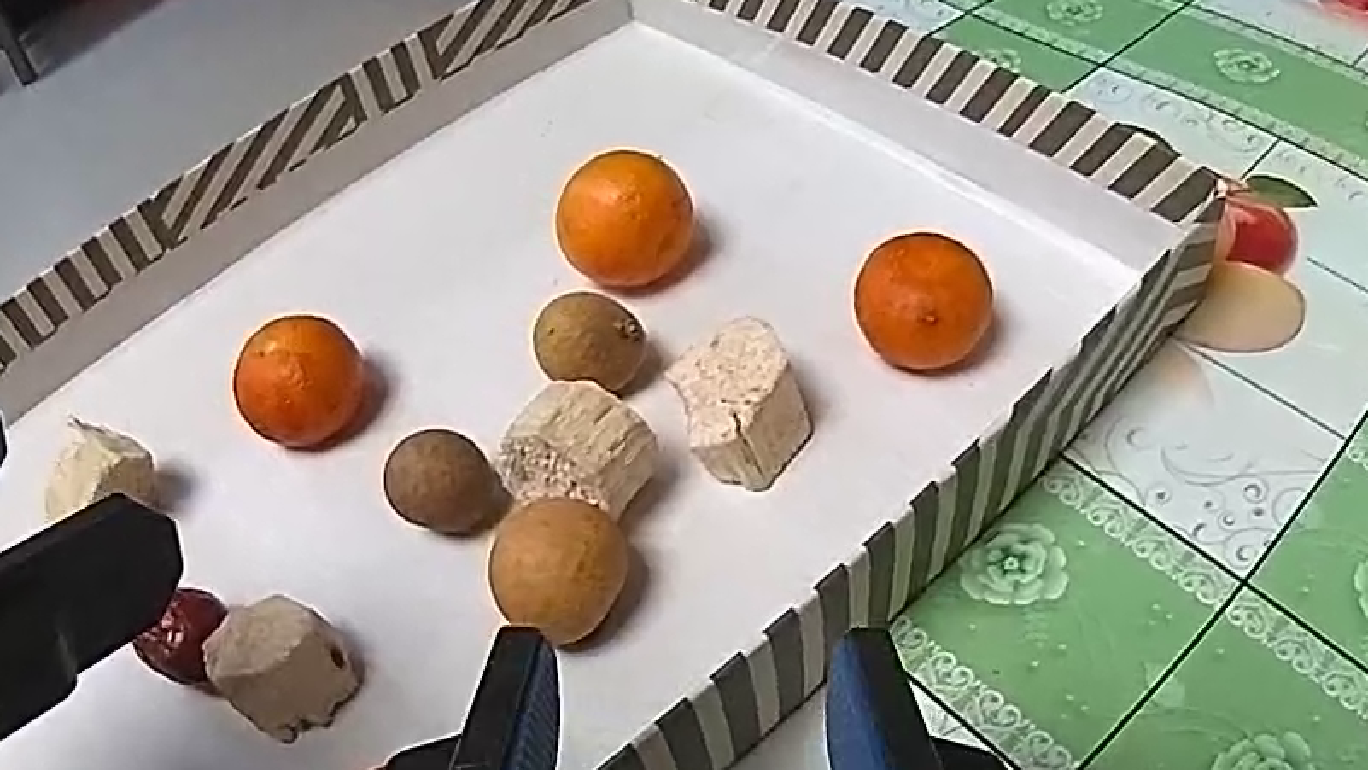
1. Would the orange at (926, 303) sit on the right once the photo is rotated through 180 degrees?
no
2. Would a gripper starting at the left edge of the image have less or more risk of hitting the small round brown fruit at (432, 480) than one at the right edge?
more
3. With the camera turned upside down around its lens axis, which side of the orange at (926, 303) would the small round brown fruit at (432, 480) be on, left or right?
right
